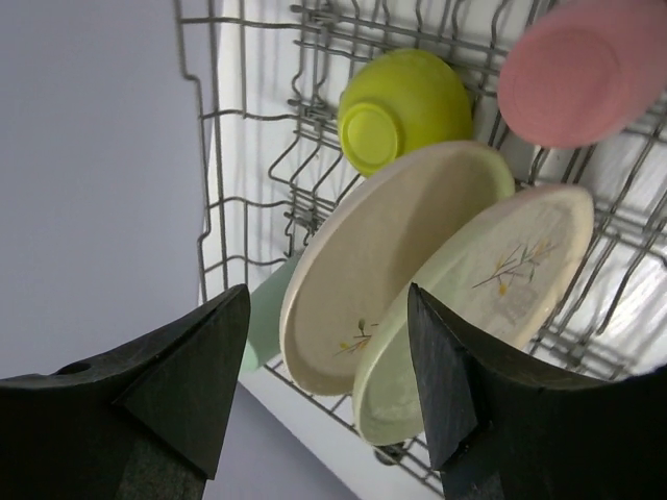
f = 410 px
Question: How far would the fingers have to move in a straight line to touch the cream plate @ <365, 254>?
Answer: 10.3 cm

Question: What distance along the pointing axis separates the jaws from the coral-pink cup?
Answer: 7.8 cm

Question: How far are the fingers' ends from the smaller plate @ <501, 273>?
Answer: 14.1 cm

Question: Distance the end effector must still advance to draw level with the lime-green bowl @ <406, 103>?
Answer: 16.6 cm

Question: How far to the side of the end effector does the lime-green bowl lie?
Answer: right 4.7 cm

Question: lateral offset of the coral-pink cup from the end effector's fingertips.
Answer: right 10.2 cm

